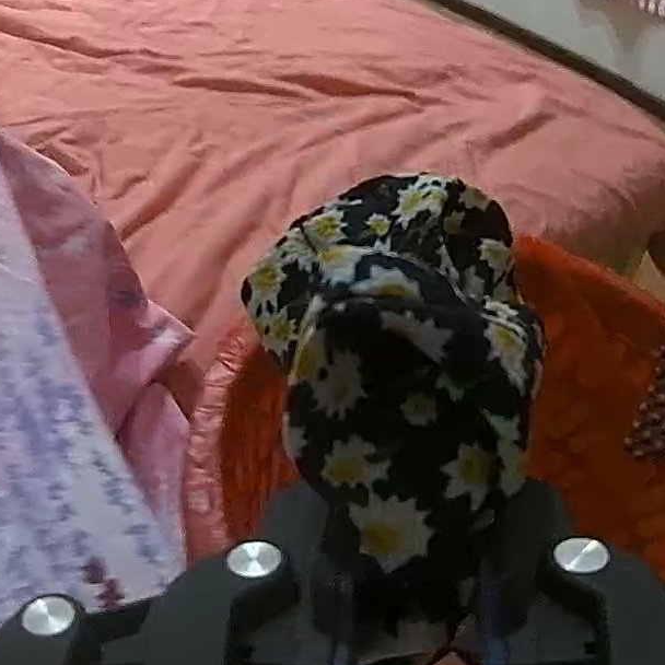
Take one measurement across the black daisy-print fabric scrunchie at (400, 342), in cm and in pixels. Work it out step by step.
Actual size ≈ 3.5 cm
Opposite edges: (290, 456), (539, 380)
Apparent size = √((539 - 290)² + (456 - 380)²) = 260 px
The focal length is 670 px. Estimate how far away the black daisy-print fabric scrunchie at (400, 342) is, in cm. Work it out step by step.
Distance = focal length · actual size / apparent size = 670 · 3.5 / 260 = 9.0 cm
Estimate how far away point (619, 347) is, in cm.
35.8
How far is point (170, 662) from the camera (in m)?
0.057
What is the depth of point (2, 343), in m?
0.242
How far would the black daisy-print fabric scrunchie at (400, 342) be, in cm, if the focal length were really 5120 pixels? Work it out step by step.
Distance = focal length · actual size / apparent size = 5120 · 3.5 / 260 = 68.9 cm
